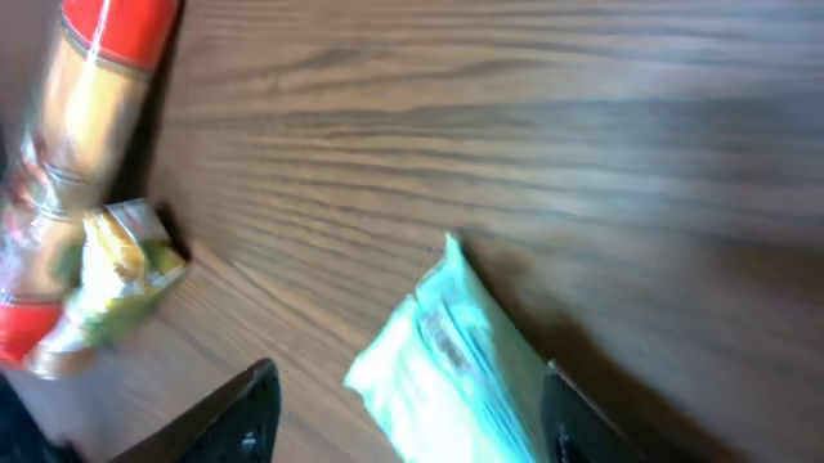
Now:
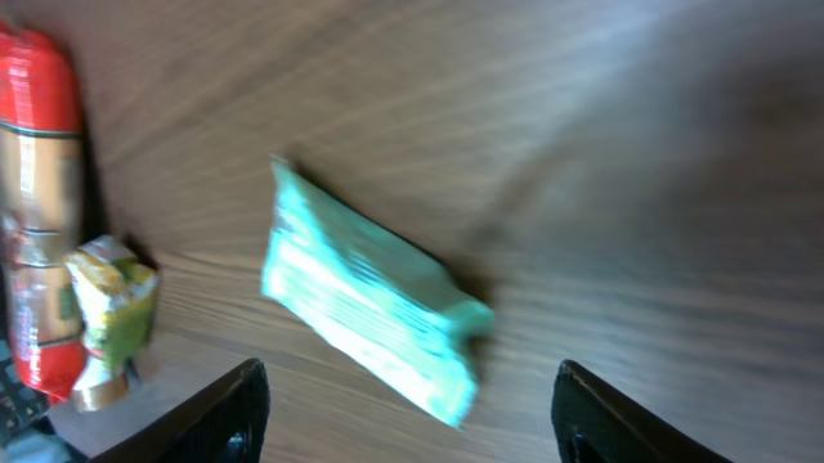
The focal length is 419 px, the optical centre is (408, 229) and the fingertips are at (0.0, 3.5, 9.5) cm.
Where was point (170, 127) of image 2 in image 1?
[286, 119]
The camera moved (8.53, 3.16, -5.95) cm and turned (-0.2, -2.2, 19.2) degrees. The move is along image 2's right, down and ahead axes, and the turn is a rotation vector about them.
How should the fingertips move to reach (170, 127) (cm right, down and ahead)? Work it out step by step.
In image 1: (286, 119)
Lens distortion: small
With the camera's turn undone = (286, 119) rotated by (0.2, 2.2, -19.2) degrees = (274, 162)
Shift in x = 274 − 170 = 104 px
Pixels from centre = 274 − 408 = -134 px
Depth = (focal length × move right − pixels from centre × move ahead) / shift = (419 × 8.53 − (-134) × (-5.95)) / 104 = (3574.07 − 797.3) / 104 = 2776.77 / 104 = 26.7 cm
Right of the camera = (x − centre x) × depth / focal length = (170 − 408) × 26.7 / 419 = -15.2 cm
Down from the camera = (y − centre y) × depth / focal length = (127 − 229) × 26.7 / 419 = -6.5 cm
From the fingertips = (right, down, depth) − fingertips = (-15.2, -6.5, 26.7) − (0.0, 3.5, 9.5) = (-15.2, -10.0, 17.2) cm
Between the fingers? no
